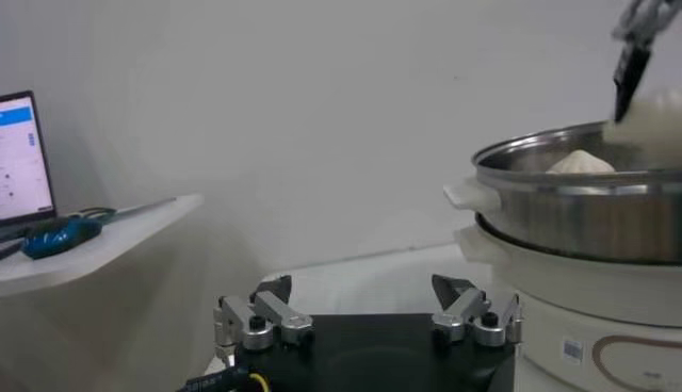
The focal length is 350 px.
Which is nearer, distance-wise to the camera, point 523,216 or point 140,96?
point 523,216

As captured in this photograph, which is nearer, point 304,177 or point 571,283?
point 571,283

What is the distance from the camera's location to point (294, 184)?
0.718 metres

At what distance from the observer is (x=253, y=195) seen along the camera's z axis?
72.9 centimetres

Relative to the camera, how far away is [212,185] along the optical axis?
2.395ft

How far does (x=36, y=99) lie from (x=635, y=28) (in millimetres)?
964

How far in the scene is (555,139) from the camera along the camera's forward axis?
18.43 inches

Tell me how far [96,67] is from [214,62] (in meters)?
0.243

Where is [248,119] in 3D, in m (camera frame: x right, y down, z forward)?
(-0.189, -0.157, 0.692)

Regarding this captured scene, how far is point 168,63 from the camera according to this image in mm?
676

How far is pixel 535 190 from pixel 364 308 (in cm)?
34.1

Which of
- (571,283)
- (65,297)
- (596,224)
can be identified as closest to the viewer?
(596,224)

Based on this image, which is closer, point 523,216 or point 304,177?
point 523,216

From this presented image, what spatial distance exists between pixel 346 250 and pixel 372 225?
0.258 feet

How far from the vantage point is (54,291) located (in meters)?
0.814

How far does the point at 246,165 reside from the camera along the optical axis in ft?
2.345

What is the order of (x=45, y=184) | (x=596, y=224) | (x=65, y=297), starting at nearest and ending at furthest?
(x=596, y=224), (x=45, y=184), (x=65, y=297)

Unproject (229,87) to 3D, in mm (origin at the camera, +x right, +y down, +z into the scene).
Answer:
(-224, -217, 680)

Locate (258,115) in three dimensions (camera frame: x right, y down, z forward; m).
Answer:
(-0.169, -0.165, 0.689)

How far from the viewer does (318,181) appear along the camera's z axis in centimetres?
71.3

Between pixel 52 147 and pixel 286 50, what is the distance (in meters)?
0.541

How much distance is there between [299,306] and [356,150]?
0.310 metres

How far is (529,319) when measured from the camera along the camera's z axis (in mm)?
347
